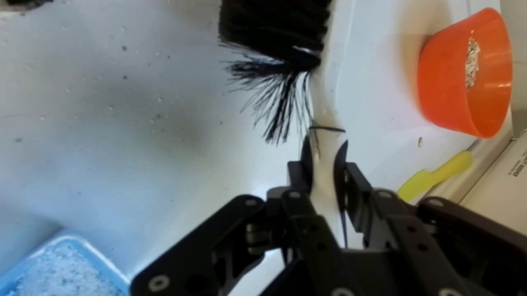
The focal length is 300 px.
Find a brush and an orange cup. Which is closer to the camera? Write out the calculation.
Brush: at (273, 29), depth ≈ 15.3 cm
Orange cup: at (445, 78), depth ≈ 26.4 cm
Comparison: 15.3 < 26.4
Closer to the camera: brush
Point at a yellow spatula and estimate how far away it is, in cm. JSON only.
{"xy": [436, 174], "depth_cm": 34.1}
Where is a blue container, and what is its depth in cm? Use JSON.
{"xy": [61, 269], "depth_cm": 14.4}
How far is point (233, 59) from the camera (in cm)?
18.5
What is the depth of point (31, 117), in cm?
13.5
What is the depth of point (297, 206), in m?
0.118
